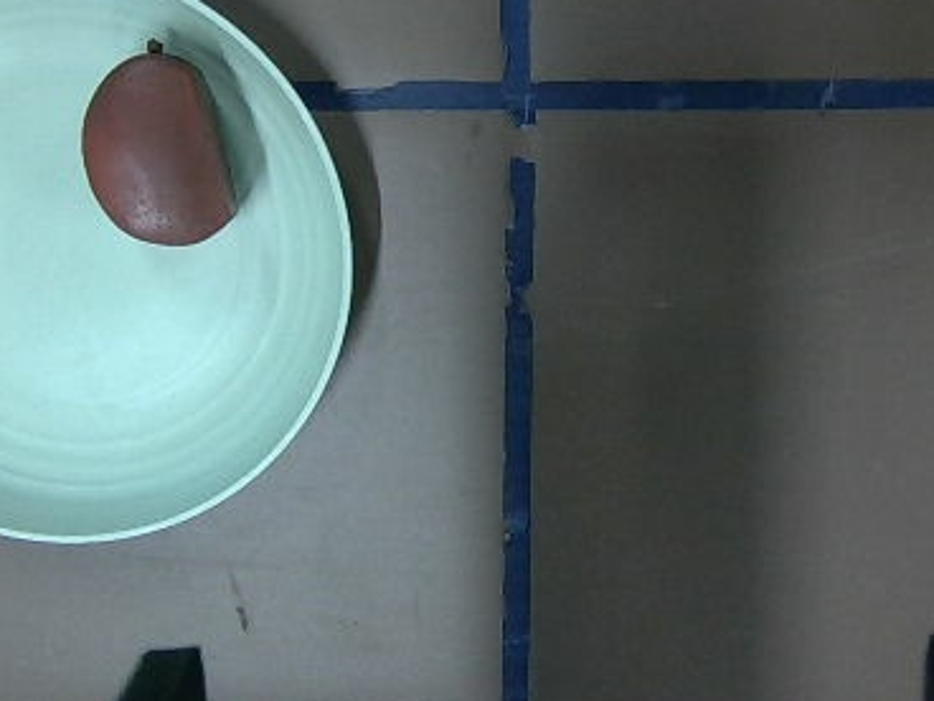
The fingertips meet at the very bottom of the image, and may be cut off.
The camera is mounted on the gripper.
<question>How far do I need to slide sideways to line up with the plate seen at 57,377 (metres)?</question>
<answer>left by 0.162</answer>
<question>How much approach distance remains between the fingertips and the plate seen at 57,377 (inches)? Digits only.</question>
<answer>10.3</answer>
